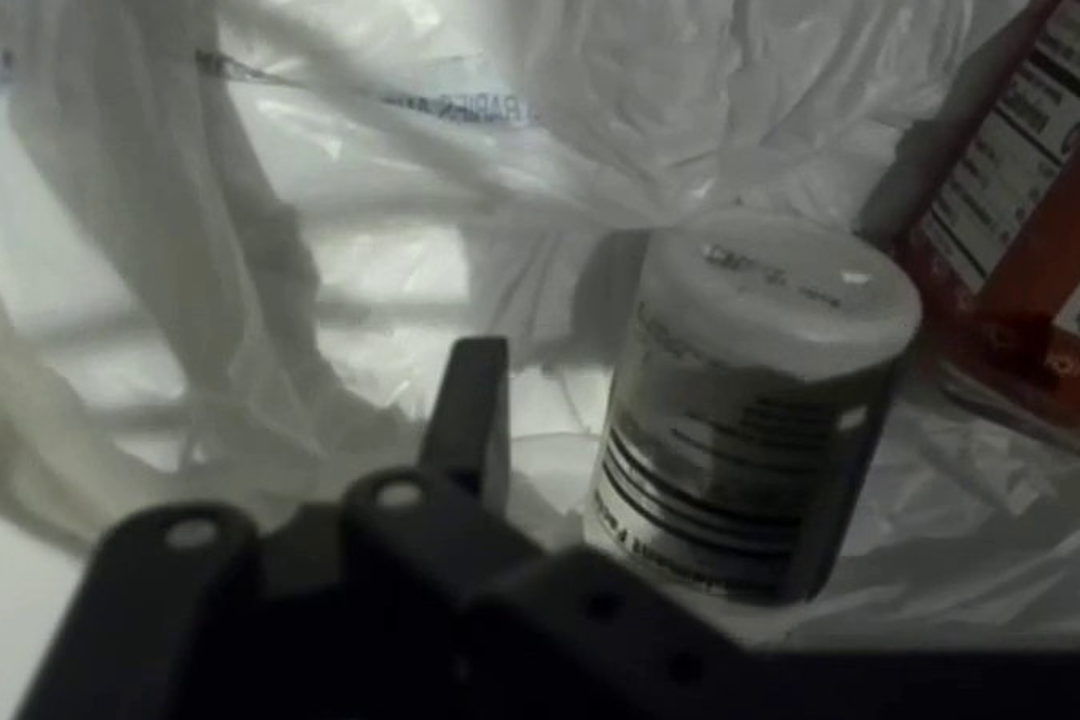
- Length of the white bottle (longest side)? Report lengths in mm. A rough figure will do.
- about 64 millimetres
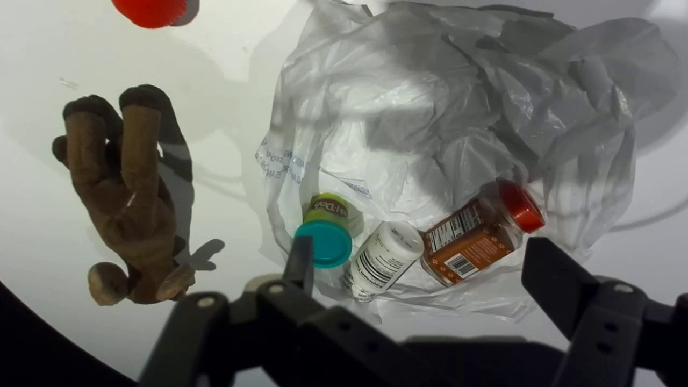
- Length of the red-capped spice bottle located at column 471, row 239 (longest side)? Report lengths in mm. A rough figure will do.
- about 111 millimetres
